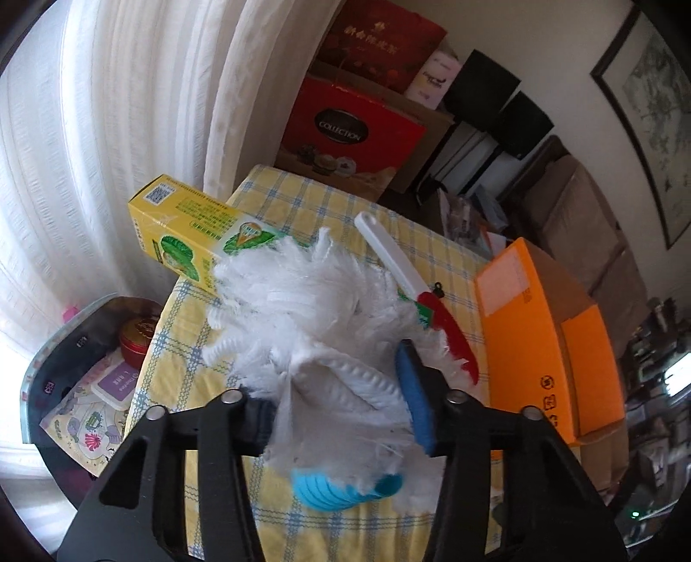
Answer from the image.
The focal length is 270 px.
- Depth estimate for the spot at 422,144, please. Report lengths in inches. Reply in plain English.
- The spot at 422,144 appears at a camera distance of 23.7 inches.
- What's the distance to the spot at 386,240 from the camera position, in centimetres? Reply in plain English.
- The spot at 386,240 sits 25.2 centimetres from the camera.
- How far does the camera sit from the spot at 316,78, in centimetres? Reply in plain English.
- From the viewpoint of this photo, the spot at 316,78 is 41.6 centimetres away.
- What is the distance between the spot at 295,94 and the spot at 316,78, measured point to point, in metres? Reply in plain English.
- As the crow flies, the spot at 295,94 to the spot at 316,78 is 0.112 metres.
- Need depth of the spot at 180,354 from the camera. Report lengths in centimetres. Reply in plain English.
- Along the camera's viewing axis, the spot at 180,354 is 15.3 centimetres out.
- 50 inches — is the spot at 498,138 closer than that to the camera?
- Yes
